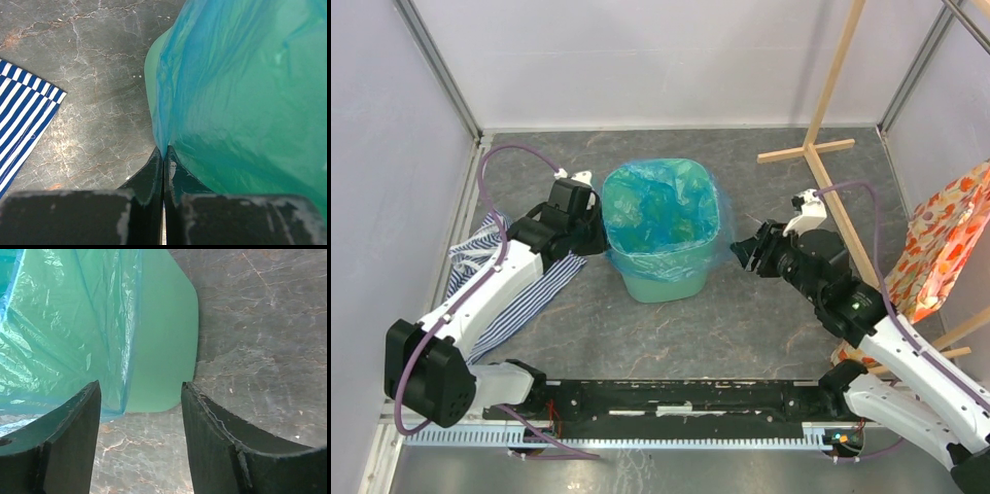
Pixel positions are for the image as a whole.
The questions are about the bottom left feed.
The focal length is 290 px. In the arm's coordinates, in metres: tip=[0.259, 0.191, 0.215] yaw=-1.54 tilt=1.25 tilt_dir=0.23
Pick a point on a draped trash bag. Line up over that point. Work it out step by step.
Draped trash bag: pixel (28, 294)
Going straight down, the gripper lands at: (240, 418)
Gap right in the image ≈ -0.028 m
Gap up in the image ≈ 0.038 m
Image right, in the arm's axes = (cos(yaw), sin(yaw)) = (cos(-1.54), sin(-1.54)) = (0.031, -1.000)
Image up, in the arm's axes = (-sin(yaw), cos(yaw)) = (1.000, 0.031)
Move = gap right * image right + gap up * image up = -0.028 * (0.031, -1.000) + 0.038 * (1.000, 0.031) = (0.037, 0.029) m
Goal = tip + move = (0.259, 0.191) + (0.037, 0.029) = (0.296, 0.220) m
Distance to move = sqrt(0.037^2 + 0.029^2) = 0.047 m
Already lined up (within 0.02 m)? 0.047 >= 0.02, so no
